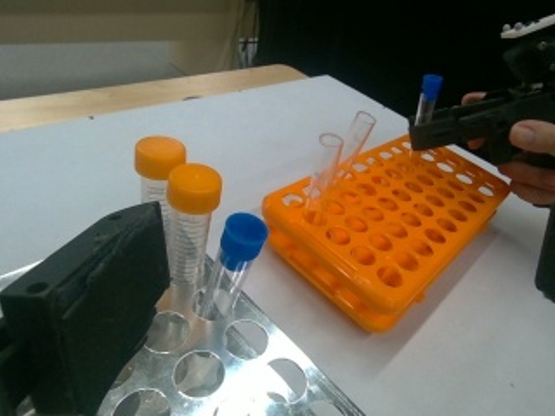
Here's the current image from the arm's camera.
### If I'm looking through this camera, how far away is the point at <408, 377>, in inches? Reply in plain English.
That's 9.4 inches.

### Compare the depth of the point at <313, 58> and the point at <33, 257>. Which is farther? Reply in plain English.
The more distant is the point at <313, 58>.

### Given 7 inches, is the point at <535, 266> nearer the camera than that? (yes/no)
No

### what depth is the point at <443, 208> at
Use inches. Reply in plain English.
Approximately 12.2 inches.

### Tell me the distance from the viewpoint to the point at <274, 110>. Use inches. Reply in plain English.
Depth: 20.0 inches.

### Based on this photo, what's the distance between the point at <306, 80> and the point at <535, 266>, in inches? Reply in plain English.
Roughly 16.9 inches.

